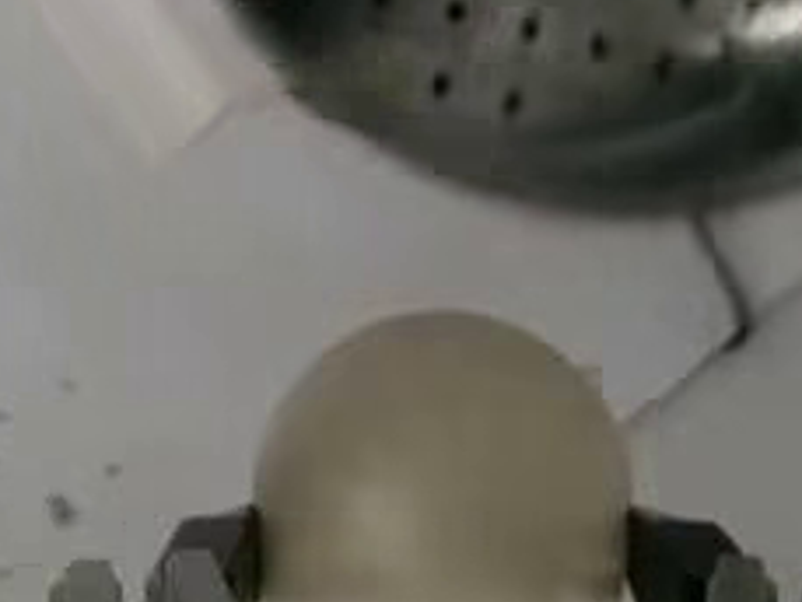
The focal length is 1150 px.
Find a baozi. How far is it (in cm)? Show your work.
Position in the image: (439, 474)
Endpoints: (257, 472), (632, 477)
Size in pixels = √((632 − 257)² + (477 − 472)²) = 375 px
True size ≈ 7.5 cm
Distance from the camera = focal length × true size / size in pixels = 1150 × 7.5 / 375 = 23.0 cm
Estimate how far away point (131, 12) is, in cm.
32.2
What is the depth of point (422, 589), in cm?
21.4
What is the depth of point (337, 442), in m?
0.22
